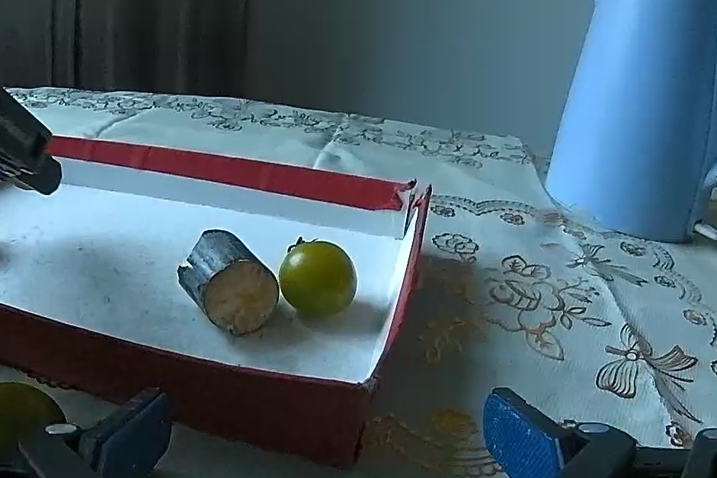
Q: Which one is more distant from the lens: the round green tomato at (318, 280) or the blue electric kettle?
A: The blue electric kettle.
Q: 0.02 metres wide hole, the round green tomato at (318, 280) pass or not
A: No.
